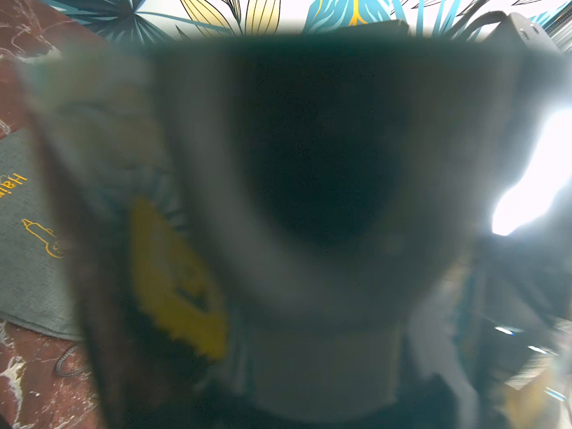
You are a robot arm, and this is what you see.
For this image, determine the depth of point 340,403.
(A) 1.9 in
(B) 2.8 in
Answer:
(B) 2.8 in
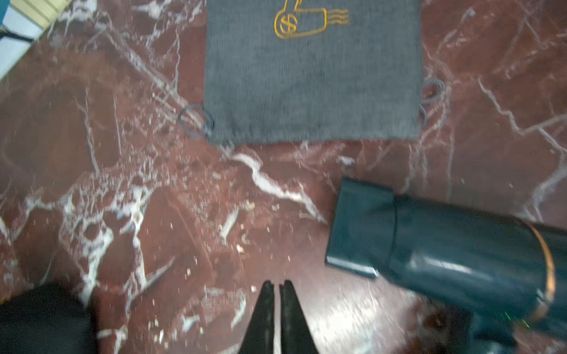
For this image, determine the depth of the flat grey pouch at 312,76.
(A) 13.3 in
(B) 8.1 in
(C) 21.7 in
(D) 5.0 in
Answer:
(B) 8.1 in
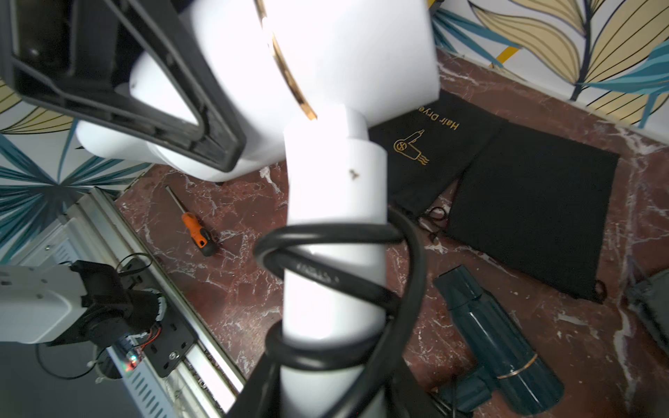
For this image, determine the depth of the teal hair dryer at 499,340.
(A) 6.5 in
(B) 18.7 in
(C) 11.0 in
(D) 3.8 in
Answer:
(C) 11.0 in
